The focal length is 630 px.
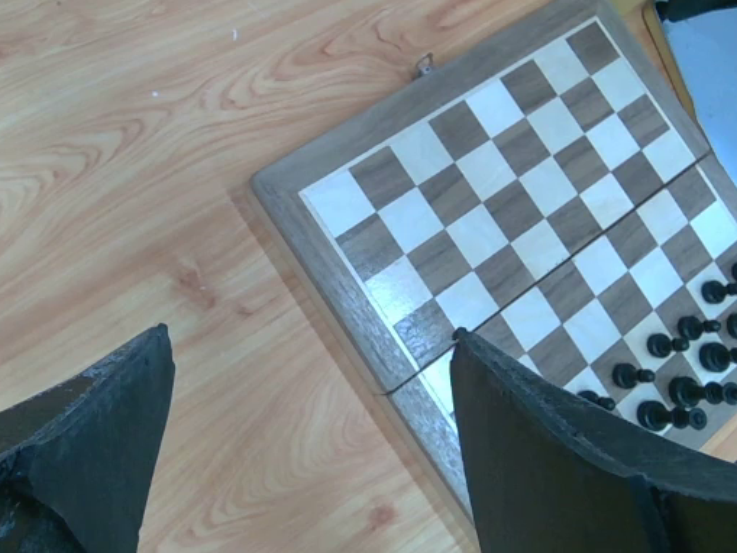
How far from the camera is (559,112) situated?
0.415m

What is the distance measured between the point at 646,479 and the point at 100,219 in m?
0.330

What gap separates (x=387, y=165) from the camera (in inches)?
14.66

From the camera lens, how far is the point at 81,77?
34.9 centimetres

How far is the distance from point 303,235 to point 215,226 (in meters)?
0.054

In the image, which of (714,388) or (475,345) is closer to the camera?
(475,345)

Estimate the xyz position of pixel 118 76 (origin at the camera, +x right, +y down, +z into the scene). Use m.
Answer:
(-0.148, -0.118, 0.356)

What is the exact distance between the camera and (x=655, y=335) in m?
0.405

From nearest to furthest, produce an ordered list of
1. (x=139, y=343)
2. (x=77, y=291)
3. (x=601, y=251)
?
1. (x=139, y=343)
2. (x=77, y=291)
3. (x=601, y=251)

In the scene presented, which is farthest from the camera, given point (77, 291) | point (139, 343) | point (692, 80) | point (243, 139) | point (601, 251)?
point (692, 80)

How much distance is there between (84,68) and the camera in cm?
35.1

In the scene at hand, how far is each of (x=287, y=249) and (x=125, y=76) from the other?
14.1cm

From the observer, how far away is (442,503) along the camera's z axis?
0.375m

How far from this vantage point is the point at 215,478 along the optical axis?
337 millimetres

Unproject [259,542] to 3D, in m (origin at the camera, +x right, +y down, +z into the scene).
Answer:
(-0.060, 0.145, 0.339)

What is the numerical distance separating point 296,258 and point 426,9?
0.199 m

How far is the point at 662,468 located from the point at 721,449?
0.426 m

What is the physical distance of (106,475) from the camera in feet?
0.324

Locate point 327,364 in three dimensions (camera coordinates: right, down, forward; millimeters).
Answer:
(-24, 51, 367)

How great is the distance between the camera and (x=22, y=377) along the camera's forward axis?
0.315m

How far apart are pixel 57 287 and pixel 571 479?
31.3 cm

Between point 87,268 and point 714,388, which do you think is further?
point 714,388

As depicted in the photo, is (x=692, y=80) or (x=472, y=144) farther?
(x=692, y=80)
